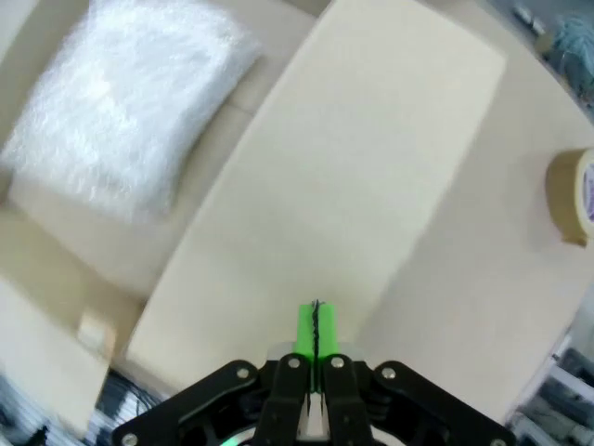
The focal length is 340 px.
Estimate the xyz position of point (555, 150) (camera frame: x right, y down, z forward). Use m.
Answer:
(0.325, -0.101, 0.317)

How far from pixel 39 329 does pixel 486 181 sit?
44.9 centimetres

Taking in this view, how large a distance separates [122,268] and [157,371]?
0.135 metres

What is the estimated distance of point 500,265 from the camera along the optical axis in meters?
0.327

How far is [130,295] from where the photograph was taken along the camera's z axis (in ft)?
1.007

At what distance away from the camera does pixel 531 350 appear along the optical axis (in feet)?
1.126

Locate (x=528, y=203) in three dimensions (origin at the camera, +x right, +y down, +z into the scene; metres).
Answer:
(0.272, -0.031, 0.322)

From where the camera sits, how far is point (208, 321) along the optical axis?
0.209m

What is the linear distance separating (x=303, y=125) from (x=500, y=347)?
353mm

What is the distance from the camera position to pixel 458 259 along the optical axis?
323 millimetres

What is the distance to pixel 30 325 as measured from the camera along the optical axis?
0.201 metres

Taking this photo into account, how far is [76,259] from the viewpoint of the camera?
0.295 m

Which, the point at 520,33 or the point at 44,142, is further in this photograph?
the point at 520,33

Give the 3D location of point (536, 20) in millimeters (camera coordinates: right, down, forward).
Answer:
(1266, -1106, 1150)

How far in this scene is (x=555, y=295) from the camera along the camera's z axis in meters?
0.337

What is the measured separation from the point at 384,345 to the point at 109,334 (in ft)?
0.866

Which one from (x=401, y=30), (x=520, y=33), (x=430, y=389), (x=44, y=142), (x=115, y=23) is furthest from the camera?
(x=520, y=33)

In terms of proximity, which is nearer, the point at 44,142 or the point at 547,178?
the point at 44,142

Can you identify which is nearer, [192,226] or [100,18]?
[192,226]

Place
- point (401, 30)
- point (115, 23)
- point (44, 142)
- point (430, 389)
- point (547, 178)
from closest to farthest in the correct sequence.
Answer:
point (430, 389) < point (401, 30) < point (115, 23) < point (44, 142) < point (547, 178)

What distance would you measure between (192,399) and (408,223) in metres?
0.161

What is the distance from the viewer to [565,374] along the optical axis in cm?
130.4

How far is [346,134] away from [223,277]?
11.9 centimetres
